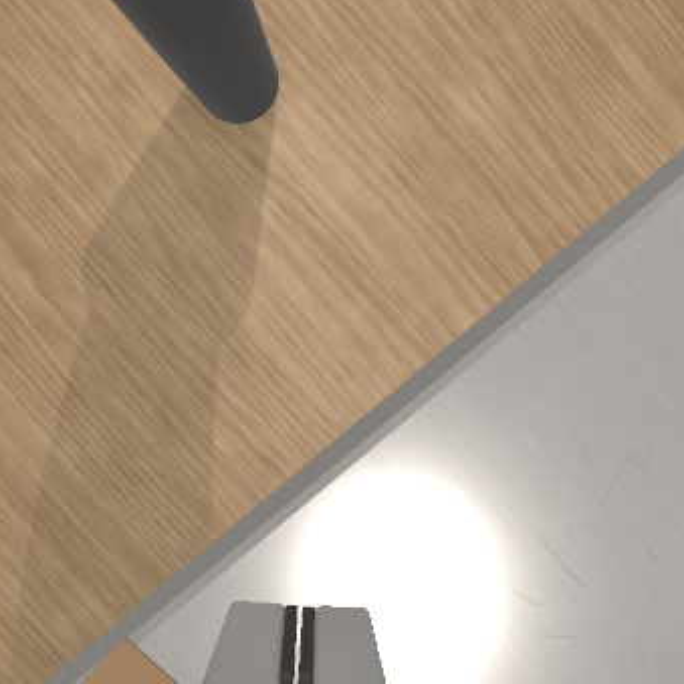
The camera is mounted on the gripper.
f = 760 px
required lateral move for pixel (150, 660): Left
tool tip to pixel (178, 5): 430 mm
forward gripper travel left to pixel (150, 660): 24 mm
